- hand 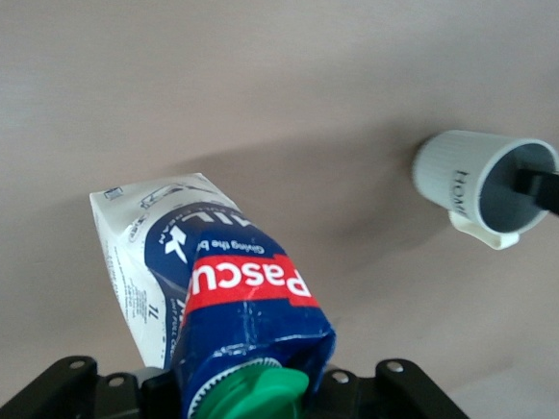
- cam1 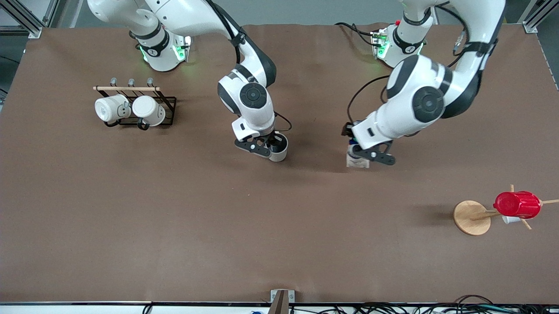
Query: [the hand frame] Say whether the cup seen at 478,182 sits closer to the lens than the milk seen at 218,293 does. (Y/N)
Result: N.
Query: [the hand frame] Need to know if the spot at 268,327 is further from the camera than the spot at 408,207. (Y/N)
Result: N.
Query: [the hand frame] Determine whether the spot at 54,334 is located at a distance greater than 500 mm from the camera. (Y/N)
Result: N.
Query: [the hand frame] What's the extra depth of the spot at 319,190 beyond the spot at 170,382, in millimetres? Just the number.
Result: 261
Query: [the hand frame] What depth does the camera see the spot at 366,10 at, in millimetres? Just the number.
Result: 331
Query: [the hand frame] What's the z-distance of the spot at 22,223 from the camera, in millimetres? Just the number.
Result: 316
